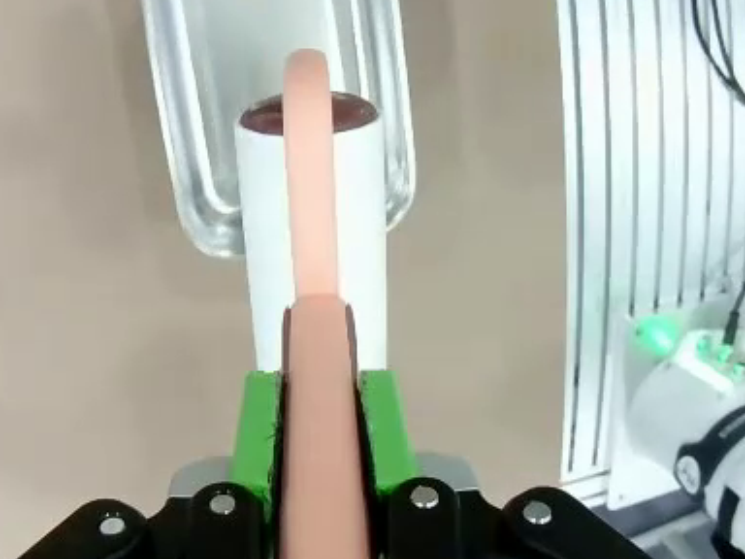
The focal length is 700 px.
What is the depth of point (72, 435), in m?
0.454
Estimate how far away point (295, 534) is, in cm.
10.7
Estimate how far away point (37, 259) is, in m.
0.418
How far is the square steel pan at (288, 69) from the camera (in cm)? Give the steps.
Real size ~ 12.8 cm
Edge pixels: (155, 86), (402, 56)
Size in the image = sqrt((402 - 155)**2 + (86 - 56)**2) = 249 px
Distance from the camera = focal length * real size / size in the image = 700 * 12.8 / 249 = 36.0 cm
